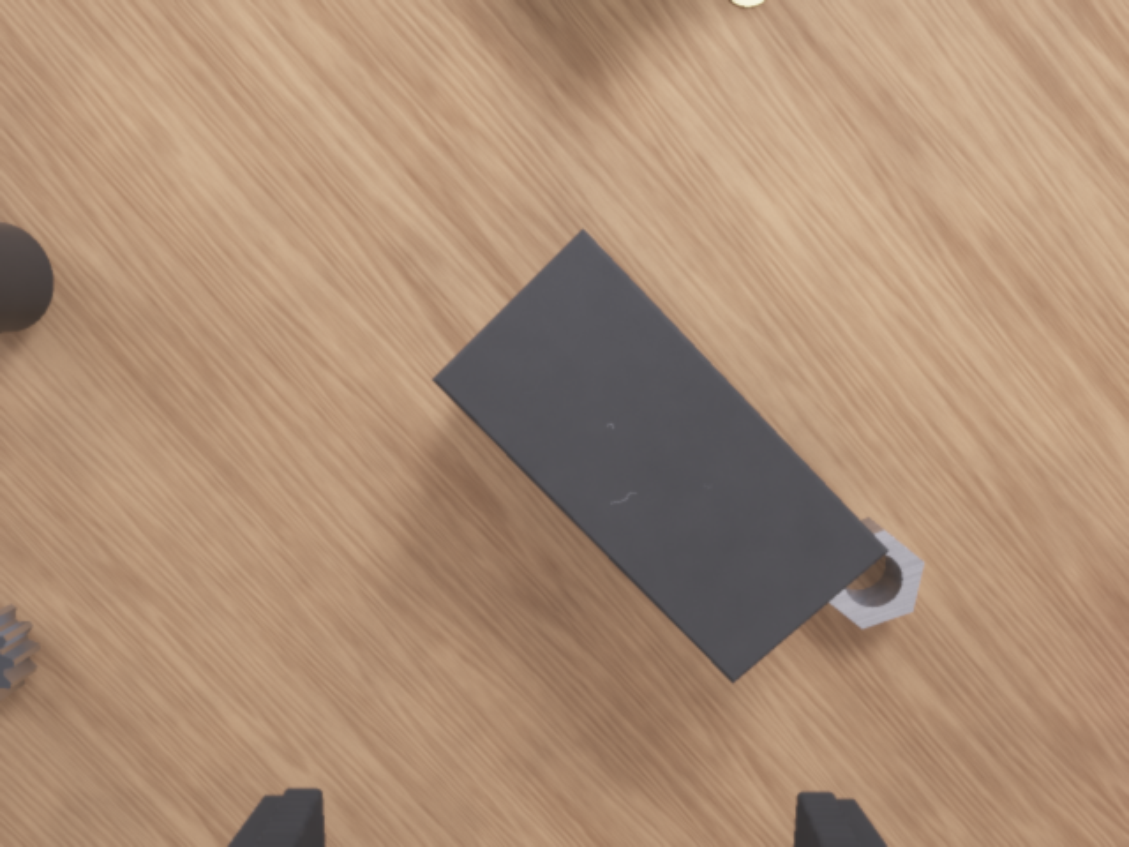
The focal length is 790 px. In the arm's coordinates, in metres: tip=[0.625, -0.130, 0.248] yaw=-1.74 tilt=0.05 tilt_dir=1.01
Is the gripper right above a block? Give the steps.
Block: pixel (658, 459)
Where the gripper would land: (584, 525)
Error right in the picture ≈ 0.021 m
Error up in the picture ≈ 0.042 m
Picture right, in the arm's axes = (cos(yaw), sin(yaw)) = (cos(-1.74), sin(-1.74)) = (-0.168, -0.986)
Picture up, in the arm's axes = (-sin(yaw), cos(yaw)) = (0.986, -0.168)
Move = error right × picture right + error up × picture up = 0.021 × (-0.168, -0.986) + 0.042 × (0.986, -0.168) = (0.038, -0.028) m
New position = tip + move = (0.625, -0.130) + (0.038, -0.028) = (0.663, -0.158) m
Length of the move = √(0.038² + (-0.028)²) = 0.047 m
Lined up (within 0.02 m)? 0.047 ≥ 0.02, so no
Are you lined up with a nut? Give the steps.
Nut: pixel (888, 588)
Where the gripper would land: (584, 525)
Error right in the picture ≈ 0.111 m
Error up in the picture ≈ -0.018 m
Picture right, in the arm's axes = (cos(yaw), sin(yaw)) = (cos(-1.74), sin(-1.74)) = (-0.168, -0.986)
Picture up, in the arm's axes = (-sin(yaw), cos(yaw)) = (0.986, -0.168)
Move = error right × picture right + error up × picture up = 0.111 × (-0.168, -0.986) + (-0.018) × (0.986, -0.168) = (-0.036, -0.106) m
New position = tip + move = (0.625, -0.130) + (-0.036, -0.106) = (0.589, -0.236) m
Length of the move = √((-0.036)² + (-0.106)²) = 0.112 m
Lined up (within 0.02 m)? 0.112 ≥ 0.02, so no
